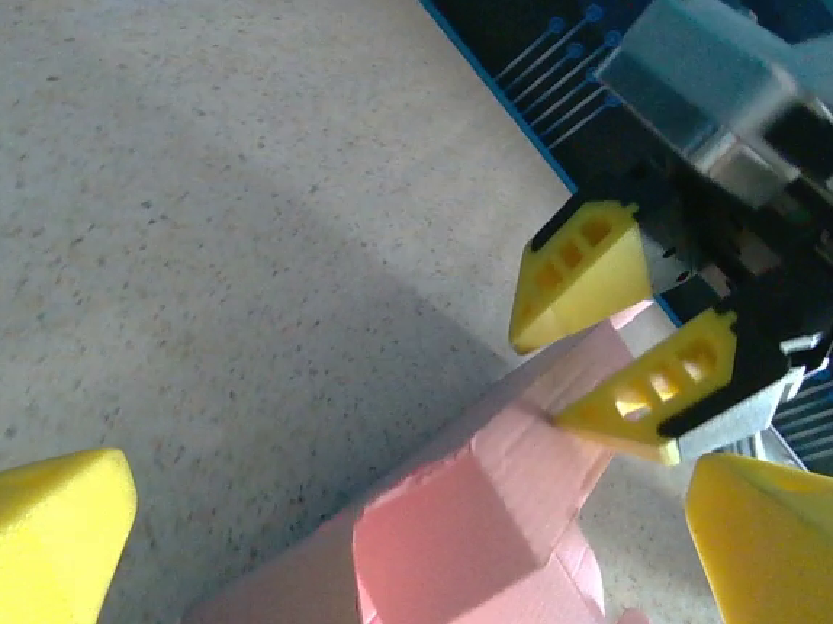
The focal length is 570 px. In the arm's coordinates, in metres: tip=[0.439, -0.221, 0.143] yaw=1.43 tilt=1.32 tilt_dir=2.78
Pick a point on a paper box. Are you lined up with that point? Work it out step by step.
Paper box: at (469, 537)
Spot straight below the gripper: (118, 620)
Error right in the picture ~ 0.055 m
Error up in the picture ~ 0.014 m
Picture right, in the arm's axes = (cos(yaw), sin(yaw)) = (cos(1.43), sin(1.43)) = (0.140, 0.990)
Picture up, in the arm's axes = (-sin(yaw), cos(yaw)) = (-0.990, 0.140)
Move = error right * picture right + error up * picture up = 0.055 * (0.140, 0.990) + 0.014 * (-0.990, 0.140) = (-0.006, 0.056) m
Goal = tip + move = (0.439, -0.221) + (-0.006, 0.056) = (0.433, -0.165) m
Distance to move = sqrt((-0.006)**2 + 0.056**2) = 0.056 m
Lined up (within 0.02 m)? 0.056 >= 0.02, so no
